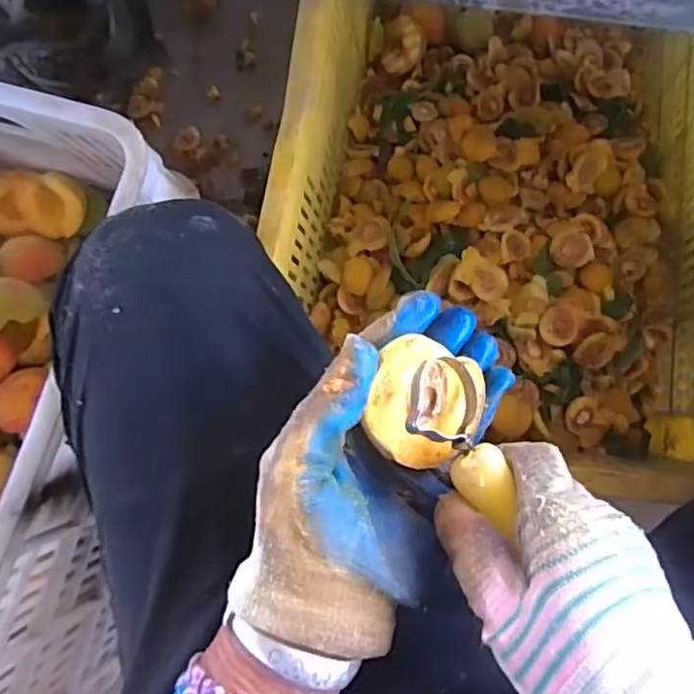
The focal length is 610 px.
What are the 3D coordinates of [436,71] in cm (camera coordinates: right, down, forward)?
(10.0, -30.5, 63.8)

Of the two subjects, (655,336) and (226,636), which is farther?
(655,336)

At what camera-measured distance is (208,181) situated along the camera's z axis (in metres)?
0.727

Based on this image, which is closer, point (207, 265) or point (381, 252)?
point (207, 265)

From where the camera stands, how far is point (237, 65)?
753 millimetres

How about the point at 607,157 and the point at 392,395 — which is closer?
the point at 392,395

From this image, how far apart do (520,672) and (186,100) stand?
2.380ft

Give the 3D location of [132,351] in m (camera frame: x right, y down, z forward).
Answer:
(-0.107, 0.000, 0.336)

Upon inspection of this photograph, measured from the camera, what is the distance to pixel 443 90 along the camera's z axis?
0.623 m

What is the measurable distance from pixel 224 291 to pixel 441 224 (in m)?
0.263

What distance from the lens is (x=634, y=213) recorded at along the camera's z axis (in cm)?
52.2

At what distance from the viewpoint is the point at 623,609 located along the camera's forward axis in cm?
22.6

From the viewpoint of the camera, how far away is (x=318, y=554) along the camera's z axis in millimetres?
249

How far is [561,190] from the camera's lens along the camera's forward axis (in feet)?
1.792

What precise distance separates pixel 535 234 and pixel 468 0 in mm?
229

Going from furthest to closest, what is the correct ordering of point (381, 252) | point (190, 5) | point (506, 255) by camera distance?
point (190, 5) > point (381, 252) > point (506, 255)

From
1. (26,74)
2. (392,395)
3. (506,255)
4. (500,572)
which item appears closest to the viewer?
(500,572)

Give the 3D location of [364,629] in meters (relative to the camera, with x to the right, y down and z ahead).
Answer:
(0.009, 0.111, 0.258)

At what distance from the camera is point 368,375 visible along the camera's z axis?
264mm

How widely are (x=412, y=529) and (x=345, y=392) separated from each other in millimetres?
76

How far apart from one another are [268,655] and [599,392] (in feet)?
1.119

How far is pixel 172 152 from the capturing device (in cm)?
75.4

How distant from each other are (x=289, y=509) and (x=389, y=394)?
0.063 meters
